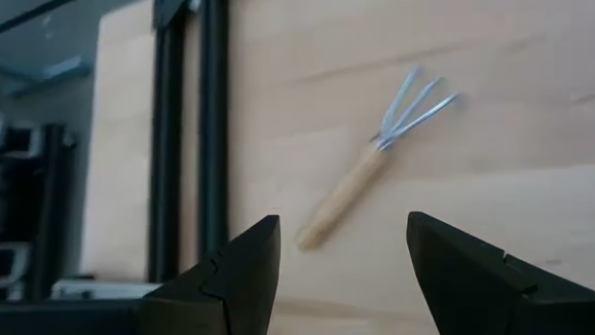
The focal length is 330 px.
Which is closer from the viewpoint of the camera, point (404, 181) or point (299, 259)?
point (404, 181)

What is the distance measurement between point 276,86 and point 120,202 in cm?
21.1

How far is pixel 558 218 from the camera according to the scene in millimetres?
192

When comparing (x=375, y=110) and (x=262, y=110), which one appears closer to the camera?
(x=375, y=110)

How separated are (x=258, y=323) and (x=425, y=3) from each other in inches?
9.85

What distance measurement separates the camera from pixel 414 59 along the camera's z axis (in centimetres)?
24.1

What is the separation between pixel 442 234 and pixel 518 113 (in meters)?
0.170

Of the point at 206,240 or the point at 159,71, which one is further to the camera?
the point at 159,71

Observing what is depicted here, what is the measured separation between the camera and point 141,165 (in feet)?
1.141

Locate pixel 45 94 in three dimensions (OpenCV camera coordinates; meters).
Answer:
(-1.452, -0.425, 1.956)

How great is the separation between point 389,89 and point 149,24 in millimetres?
282

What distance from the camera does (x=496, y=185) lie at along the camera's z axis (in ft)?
0.684

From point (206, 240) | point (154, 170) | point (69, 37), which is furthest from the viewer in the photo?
point (69, 37)

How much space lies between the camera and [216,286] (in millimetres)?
63

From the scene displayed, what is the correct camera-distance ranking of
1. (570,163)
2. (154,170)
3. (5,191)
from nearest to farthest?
(570,163) < (154,170) < (5,191)

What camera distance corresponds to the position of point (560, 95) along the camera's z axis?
0.649 feet

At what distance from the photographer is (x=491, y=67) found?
0.217m

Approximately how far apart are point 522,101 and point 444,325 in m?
0.185

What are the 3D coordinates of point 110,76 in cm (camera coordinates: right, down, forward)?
(-21.9, -10.7, 39.5)

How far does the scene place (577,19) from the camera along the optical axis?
0.198 meters

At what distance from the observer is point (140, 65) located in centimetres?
37.0

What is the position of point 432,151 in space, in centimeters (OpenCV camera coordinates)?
(9.4, -1.1, 22.9)

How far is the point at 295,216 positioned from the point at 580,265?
0.614ft
